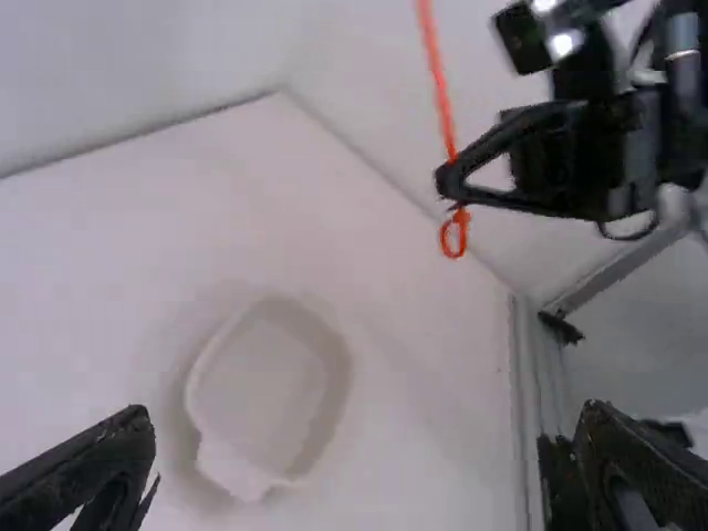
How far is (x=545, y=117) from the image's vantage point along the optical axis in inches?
9.31

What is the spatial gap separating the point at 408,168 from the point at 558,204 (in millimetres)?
724

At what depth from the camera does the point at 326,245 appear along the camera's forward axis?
0.660m

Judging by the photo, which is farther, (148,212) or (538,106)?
(148,212)

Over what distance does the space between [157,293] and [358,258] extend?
333 millimetres

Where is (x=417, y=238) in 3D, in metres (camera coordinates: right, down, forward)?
(0.109, -0.063, 0.873)

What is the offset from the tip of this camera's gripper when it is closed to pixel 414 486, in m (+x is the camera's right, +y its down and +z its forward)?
(0.054, 0.200, 0.371)

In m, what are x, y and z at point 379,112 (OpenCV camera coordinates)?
(0.035, -0.333, 0.913)

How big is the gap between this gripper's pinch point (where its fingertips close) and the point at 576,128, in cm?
22.1

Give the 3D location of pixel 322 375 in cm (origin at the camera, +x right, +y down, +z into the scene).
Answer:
(-4.6, 11.8, 48.2)

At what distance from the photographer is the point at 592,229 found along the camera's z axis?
2.966 feet

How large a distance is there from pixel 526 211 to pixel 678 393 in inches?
40.80

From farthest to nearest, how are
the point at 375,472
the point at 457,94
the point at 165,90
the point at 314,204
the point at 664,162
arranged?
the point at 457,94
the point at 314,204
the point at 165,90
the point at 375,472
the point at 664,162

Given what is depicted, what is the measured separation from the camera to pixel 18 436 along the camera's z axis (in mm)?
289

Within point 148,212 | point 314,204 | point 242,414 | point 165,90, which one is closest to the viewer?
point 242,414

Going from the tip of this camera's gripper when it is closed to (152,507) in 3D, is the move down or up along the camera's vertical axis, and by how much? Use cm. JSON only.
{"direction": "down", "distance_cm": 13.7}

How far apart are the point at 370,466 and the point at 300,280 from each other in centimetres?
24.3

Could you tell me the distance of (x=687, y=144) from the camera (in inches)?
10.15

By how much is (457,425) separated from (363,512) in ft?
0.684

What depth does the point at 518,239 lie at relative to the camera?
0.956 metres

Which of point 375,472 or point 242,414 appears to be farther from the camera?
point 375,472

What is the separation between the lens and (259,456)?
380 mm

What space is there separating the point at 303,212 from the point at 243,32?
281 millimetres

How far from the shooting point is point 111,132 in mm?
525

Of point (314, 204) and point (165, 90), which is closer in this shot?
point (165, 90)

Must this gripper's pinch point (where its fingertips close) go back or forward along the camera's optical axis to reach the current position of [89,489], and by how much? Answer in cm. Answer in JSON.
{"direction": "back", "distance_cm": 2.1}

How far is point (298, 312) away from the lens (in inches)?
19.00
